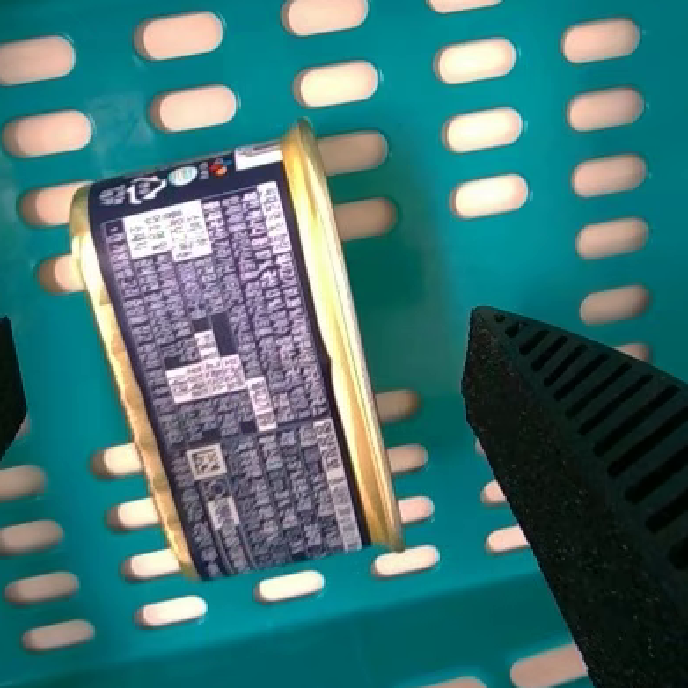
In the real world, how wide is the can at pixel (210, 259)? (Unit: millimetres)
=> Probably around 48 millimetres.
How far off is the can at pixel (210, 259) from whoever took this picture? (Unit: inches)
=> I'd say 5.1 inches.
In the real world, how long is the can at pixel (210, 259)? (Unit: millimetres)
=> It's 86 millimetres long.
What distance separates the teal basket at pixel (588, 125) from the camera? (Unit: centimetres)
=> 18.2 centimetres, roughly.
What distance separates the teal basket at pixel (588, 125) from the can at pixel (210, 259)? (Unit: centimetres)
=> The distance is about 11.5 centimetres.
